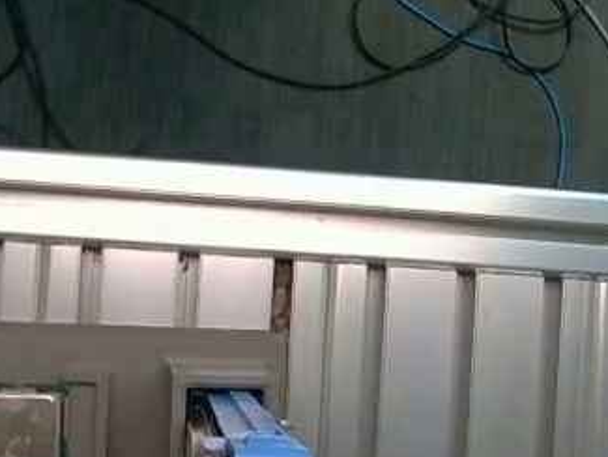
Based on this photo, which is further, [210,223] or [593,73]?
[593,73]

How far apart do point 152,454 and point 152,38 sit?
3.128 ft

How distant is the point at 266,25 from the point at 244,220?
3.013ft

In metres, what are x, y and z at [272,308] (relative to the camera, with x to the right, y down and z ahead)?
(-0.014, 0.034, 0.314)

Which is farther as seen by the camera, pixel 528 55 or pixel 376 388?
pixel 528 55

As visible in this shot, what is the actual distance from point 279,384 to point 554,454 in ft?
0.417

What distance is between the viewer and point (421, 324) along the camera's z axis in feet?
1.056

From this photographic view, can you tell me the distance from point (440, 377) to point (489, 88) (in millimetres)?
985

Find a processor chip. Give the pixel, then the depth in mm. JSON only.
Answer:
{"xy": [15, 433], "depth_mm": 267}

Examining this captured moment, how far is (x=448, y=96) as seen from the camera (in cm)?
122.1

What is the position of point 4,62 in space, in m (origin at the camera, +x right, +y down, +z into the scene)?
(-0.457, -0.253, 1.105)

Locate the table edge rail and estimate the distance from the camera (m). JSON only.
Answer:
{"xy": [231, 184], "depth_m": 0.311}

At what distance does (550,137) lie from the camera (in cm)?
124.9

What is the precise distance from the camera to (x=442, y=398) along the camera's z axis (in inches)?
12.63

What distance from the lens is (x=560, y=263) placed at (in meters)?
0.335

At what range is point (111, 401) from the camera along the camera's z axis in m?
0.285

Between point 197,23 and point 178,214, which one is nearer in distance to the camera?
point 178,214

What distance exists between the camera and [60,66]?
3.665 feet

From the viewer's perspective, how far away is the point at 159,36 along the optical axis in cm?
114.5
